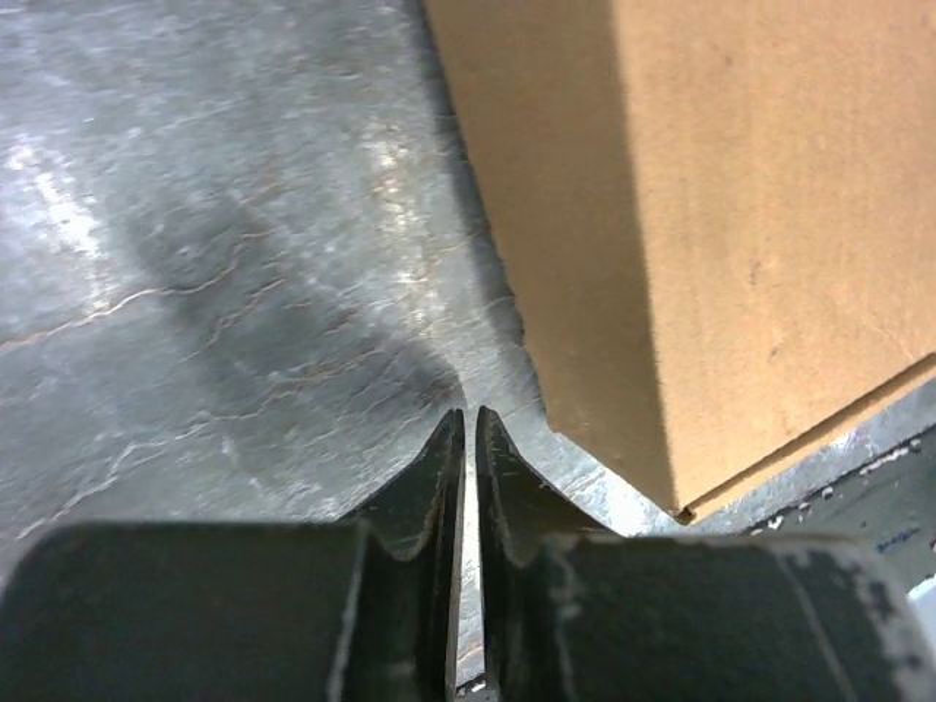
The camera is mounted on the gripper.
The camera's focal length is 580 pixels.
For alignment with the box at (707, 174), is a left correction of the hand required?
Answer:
No.
